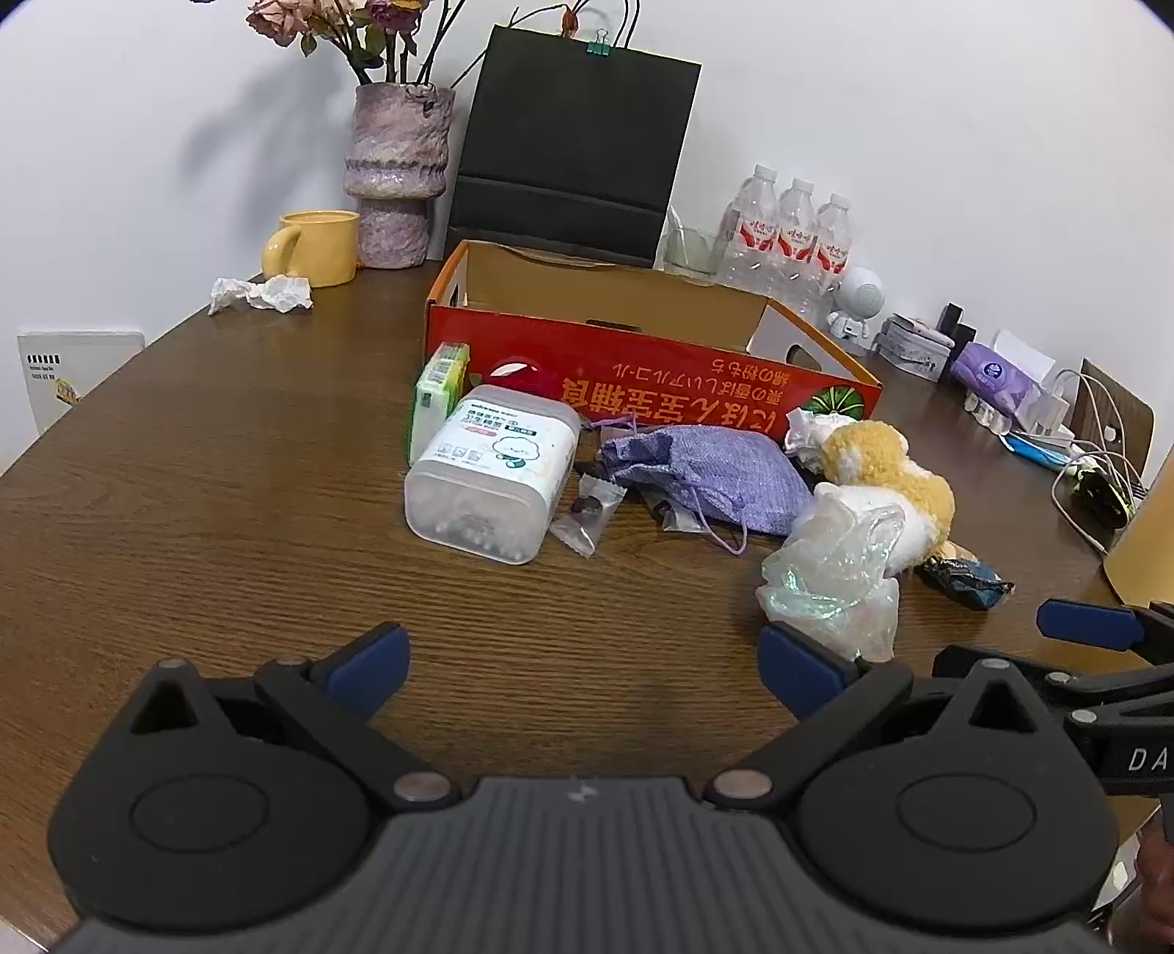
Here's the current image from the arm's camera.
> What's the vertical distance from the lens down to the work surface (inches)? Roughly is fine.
It's 7 in up.
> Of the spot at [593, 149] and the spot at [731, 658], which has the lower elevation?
The spot at [731, 658] is lower.
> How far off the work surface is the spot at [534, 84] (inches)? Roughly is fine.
Its height is 10 in.
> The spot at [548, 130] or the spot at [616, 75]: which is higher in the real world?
It's the spot at [616, 75].
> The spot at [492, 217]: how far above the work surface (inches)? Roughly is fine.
It's 3 in up.
